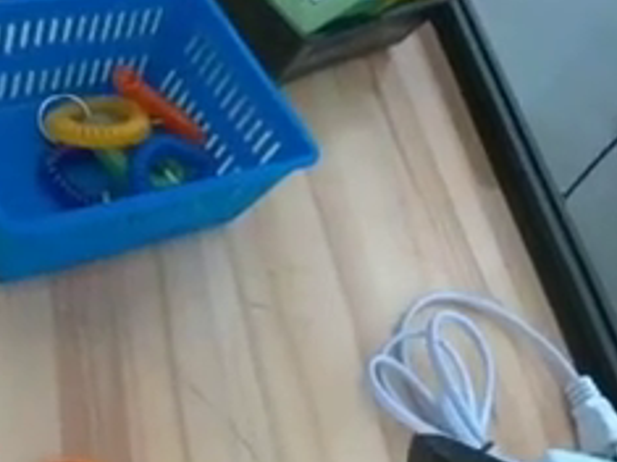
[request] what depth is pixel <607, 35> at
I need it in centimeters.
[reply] 276.8
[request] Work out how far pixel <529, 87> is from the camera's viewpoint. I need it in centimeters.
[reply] 238.9
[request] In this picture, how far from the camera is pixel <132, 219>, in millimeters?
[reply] 322
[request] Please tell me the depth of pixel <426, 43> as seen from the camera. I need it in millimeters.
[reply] 590
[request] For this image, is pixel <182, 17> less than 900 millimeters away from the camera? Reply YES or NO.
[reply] YES.
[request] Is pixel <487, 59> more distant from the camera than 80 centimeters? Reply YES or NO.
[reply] NO.
